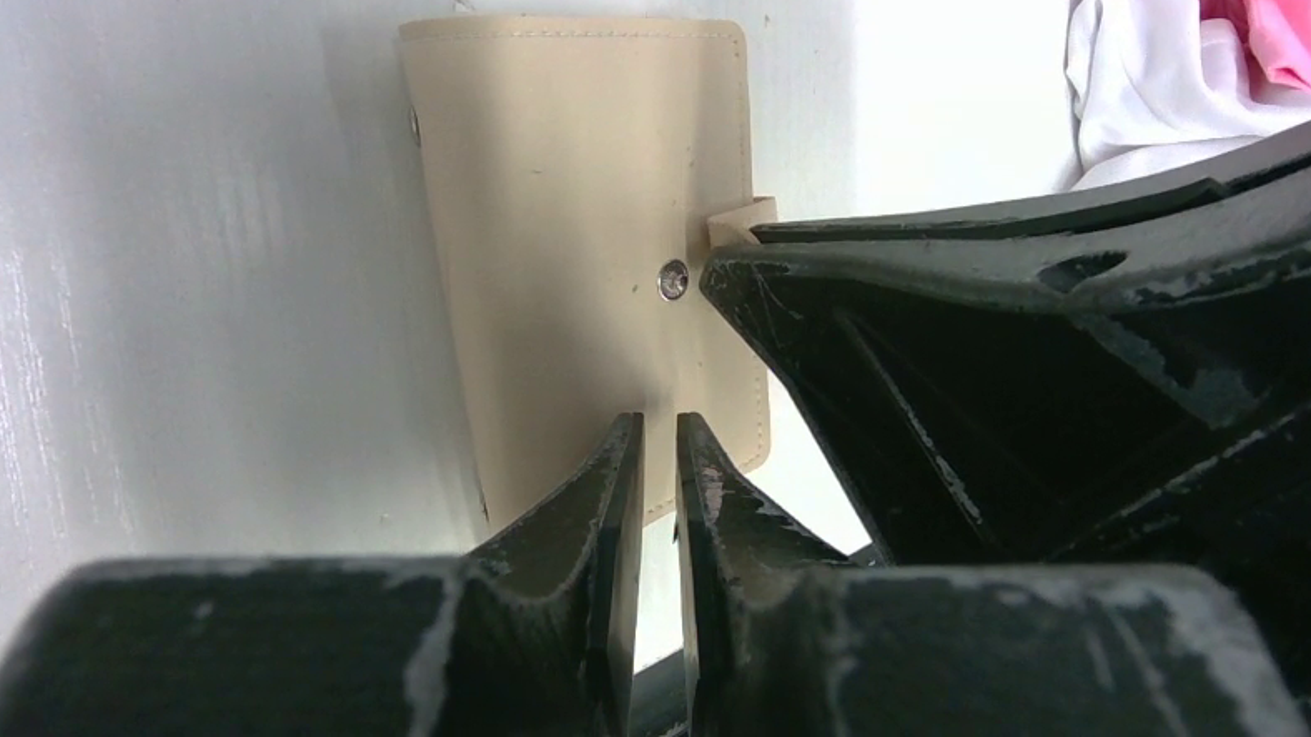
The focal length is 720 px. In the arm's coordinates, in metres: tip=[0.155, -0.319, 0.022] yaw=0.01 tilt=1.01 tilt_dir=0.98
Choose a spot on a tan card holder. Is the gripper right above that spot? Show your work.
Tan card holder: pixel (579, 112)
Going straight down, the gripper lands at: (657, 429)
Gap right in the picture ~ -0.020 m
Gap up in the picture ~ 0.061 m
Picture right, in the arm's axes = (cos(yaw), sin(yaw)) = (cos(0.01), sin(0.01)) = (1.000, 0.010)
Picture up, in the arm's axes = (-sin(yaw), cos(yaw)) = (-0.010, 1.000)
Move = gap right * picture right + gap up * picture up = -0.020 * (1.000, 0.010) + 0.061 * (-0.010, 1.000) = (-0.021, 0.061) m
New position = tip + move = (0.155, -0.319) + (-0.021, 0.061) = (0.134, -0.258) m
Distance to move = sqrt((-0.021)**2 + 0.061**2) = 0.065 m
Lined up (within 0.02 m)? 0.065 >= 0.02, so no
